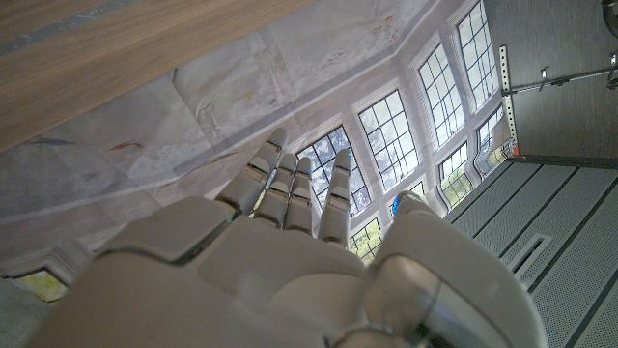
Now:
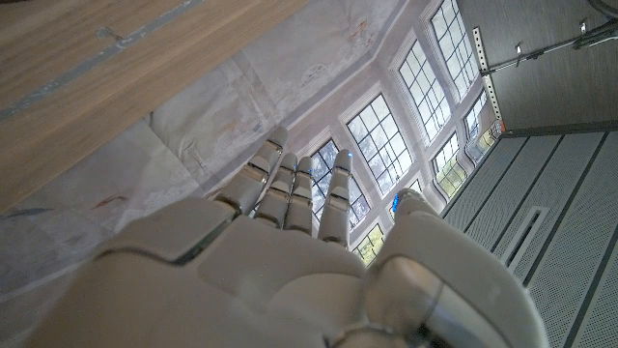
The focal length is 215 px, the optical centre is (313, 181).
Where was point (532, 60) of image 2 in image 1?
[556, 86]
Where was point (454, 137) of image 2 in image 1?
[464, 147]
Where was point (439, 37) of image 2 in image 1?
[464, 44]
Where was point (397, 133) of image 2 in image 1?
[407, 132]
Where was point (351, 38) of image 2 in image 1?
[375, 30]
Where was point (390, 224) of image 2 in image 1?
[389, 221]
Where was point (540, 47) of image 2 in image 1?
[566, 74]
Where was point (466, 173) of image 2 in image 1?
[472, 186]
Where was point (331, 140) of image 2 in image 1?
[342, 127]
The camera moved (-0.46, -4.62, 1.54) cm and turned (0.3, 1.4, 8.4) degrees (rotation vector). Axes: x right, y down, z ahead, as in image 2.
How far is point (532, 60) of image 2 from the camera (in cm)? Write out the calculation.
In image 1: (556, 86)
Lens distortion: small, but non-square pixels can throw off triangulation
Depth by eye ≈ 147.5 cm
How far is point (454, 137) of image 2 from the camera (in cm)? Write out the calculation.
In image 1: (464, 147)
Lens distortion: small
Without the rotation = (464, 147) rotated by (-0.3, -1.4, -8.4) degrees = (450, 128)
Disparity in y = 128 - 137 = -9 px, too small to triangulate
Depth by eye ≈ 87.7 cm
